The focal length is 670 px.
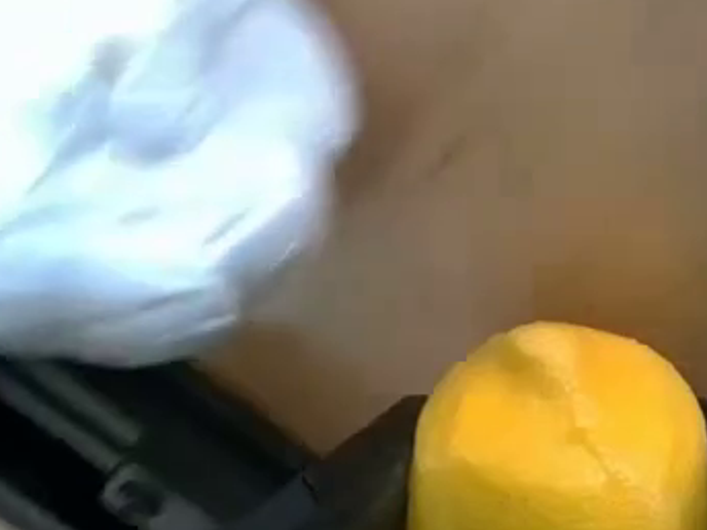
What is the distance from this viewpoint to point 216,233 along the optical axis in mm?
83

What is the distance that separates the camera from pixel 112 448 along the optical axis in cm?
14.0

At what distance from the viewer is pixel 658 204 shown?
100 millimetres

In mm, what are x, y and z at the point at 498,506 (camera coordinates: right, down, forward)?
(17, 28, 73)

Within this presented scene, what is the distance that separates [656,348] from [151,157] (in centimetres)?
8.5

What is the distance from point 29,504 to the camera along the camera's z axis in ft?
0.532

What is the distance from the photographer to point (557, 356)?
8.2cm

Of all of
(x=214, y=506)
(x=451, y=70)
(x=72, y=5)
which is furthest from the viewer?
(x=214, y=506)

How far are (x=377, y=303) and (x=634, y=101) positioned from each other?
0.061 metres

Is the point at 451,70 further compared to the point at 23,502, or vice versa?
the point at 23,502

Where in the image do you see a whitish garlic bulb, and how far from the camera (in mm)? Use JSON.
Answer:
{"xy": [70, 144], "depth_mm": 77}

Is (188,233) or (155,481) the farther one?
(155,481)

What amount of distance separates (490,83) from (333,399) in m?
0.078

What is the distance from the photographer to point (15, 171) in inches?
2.96

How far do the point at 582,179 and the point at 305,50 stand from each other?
0.047 m

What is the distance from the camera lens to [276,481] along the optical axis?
0.459ft

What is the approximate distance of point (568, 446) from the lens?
73mm

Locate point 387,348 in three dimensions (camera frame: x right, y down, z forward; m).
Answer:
(0.007, 0.017, 0.136)
